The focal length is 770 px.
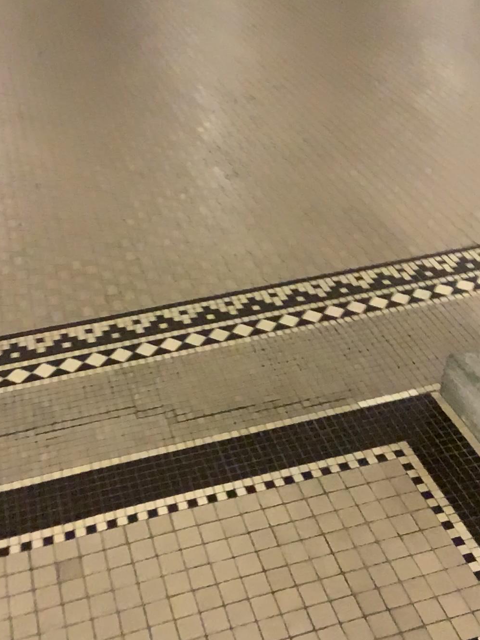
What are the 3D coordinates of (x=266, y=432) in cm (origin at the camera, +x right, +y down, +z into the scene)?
(6, 24, 163)

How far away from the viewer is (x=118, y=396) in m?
1.73

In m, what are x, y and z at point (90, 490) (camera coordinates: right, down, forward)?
(-0.30, 0.34, 1.50)

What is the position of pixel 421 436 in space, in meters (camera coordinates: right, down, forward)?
(0.38, 0.25, 1.62)

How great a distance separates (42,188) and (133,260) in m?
0.59

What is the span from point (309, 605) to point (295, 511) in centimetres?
20

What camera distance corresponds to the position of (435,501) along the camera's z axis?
1.47 meters

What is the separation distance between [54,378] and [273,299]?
0.60 meters

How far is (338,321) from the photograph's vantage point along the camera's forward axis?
6.39 feet

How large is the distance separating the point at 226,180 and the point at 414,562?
1.55 m

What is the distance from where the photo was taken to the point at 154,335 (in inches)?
74.6

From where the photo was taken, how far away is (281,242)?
2253 mm

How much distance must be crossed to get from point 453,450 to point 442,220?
1.01 meters

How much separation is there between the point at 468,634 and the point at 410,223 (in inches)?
54.4

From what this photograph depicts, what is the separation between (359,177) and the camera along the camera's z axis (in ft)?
8.51

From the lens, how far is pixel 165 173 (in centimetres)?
262

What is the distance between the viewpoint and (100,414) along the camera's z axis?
169cm

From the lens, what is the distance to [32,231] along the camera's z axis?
235 cm
